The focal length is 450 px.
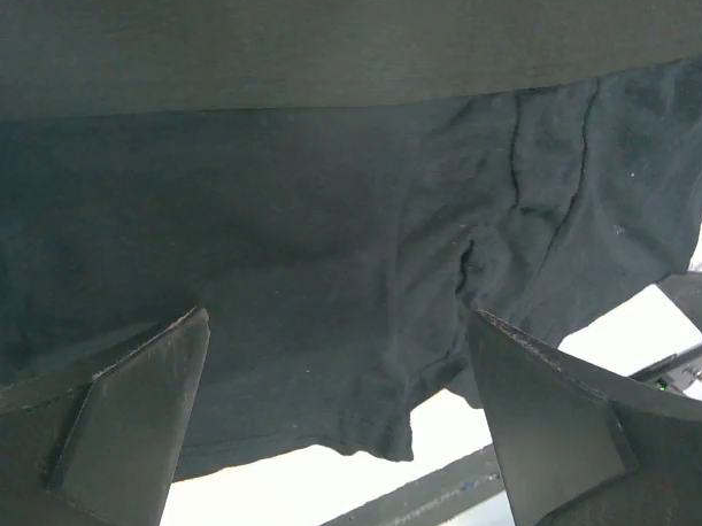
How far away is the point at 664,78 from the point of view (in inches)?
7.82

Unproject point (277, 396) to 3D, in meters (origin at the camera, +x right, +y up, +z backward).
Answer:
(-0.033, -0.061, -0.204)

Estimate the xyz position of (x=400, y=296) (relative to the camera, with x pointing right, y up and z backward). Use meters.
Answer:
(0.022, -0.015, -0.204)

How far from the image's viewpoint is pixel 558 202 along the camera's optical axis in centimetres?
21.5

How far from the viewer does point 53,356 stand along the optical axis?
0.142 m

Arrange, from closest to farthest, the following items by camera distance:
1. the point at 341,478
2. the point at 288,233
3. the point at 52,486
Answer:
the point at 52,486, the point at 288,233, the point at 341,478

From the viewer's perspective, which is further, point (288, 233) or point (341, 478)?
point (341, 478)

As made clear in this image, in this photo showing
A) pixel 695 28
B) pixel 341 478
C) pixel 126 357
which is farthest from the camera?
pixel 341 478

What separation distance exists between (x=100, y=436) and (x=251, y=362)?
0.327 ft

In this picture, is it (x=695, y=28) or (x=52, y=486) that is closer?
(x=52, y=486)

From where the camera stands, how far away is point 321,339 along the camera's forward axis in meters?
0.191

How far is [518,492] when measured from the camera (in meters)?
0.108

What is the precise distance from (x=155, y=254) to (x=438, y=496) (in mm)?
338

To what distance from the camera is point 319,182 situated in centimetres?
15.1

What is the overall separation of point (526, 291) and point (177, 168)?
0.609 ft

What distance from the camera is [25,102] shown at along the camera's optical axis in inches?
4.05

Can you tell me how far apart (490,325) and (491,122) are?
0.082 metres

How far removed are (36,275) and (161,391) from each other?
0.176ft

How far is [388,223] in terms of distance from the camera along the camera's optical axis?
175mm

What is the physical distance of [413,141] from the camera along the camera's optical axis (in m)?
0.159

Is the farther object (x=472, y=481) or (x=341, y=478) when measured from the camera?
(x=472, y=481)

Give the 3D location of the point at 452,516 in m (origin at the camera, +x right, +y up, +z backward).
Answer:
(0.096, -0.240, -0.424)

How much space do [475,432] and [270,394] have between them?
0.194m
